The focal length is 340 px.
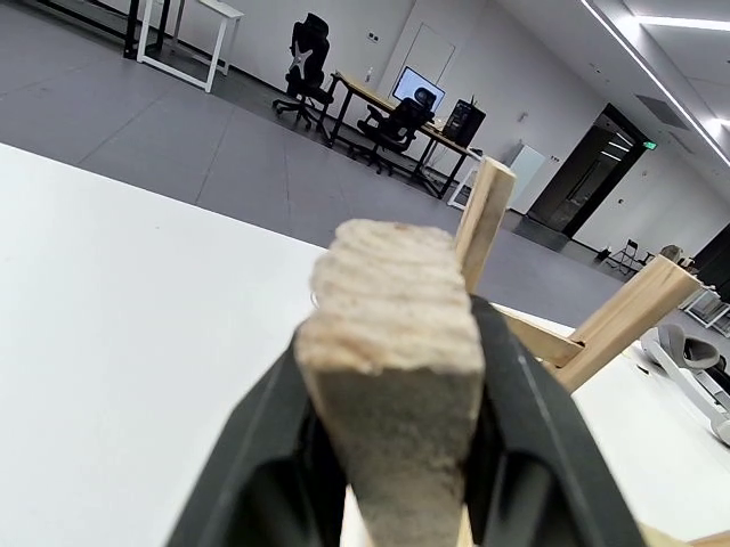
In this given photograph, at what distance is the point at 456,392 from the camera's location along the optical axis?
56 millimetres

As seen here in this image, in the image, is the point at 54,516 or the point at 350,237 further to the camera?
the point at 54,516

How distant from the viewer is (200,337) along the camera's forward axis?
0.302 metres

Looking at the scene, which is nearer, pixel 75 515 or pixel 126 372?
pixel 75 515

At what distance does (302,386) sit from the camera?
6.0 centimetres

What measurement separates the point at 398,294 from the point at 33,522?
233 millimetres

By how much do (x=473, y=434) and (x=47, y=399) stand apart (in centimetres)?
27.3

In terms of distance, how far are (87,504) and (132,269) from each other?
20.8cm

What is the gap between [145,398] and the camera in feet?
0.794

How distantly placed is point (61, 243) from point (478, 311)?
38.5cm

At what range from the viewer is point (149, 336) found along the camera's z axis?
0.280 metres

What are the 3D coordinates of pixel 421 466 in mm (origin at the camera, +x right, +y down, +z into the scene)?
(8, 32, 63)

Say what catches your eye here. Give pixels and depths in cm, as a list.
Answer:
- loose leg [392, 332]: 5.8 cm

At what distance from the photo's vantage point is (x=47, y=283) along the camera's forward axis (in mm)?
271

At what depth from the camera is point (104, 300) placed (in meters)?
0.285

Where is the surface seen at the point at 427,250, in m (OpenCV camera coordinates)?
(0.011, -0.009, 0.076)

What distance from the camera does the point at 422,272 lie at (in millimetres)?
69

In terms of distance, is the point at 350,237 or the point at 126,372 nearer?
the point at 350,237
